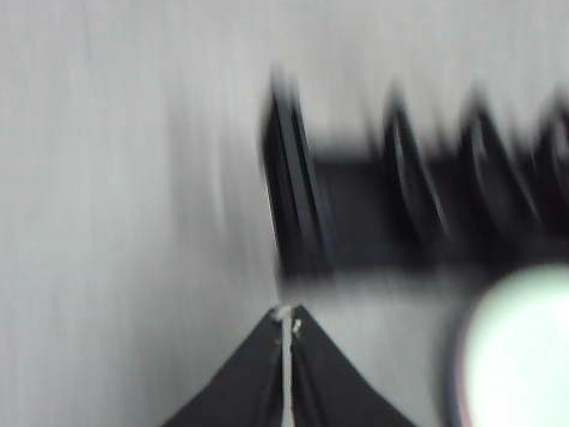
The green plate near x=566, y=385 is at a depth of 35.3 centimetres.
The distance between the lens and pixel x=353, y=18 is 56.8 centimetres.
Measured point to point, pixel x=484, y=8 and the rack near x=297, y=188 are 43.0 centimetres apart.
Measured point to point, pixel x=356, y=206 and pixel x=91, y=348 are 21.0 centimetres apart.
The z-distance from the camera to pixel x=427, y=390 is 34.7 centimetres.
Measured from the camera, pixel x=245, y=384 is 8.8 centimetres away.
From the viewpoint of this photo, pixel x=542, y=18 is 62.1 centimetres away.
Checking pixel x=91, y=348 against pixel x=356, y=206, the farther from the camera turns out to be pixel x=356, y=206.
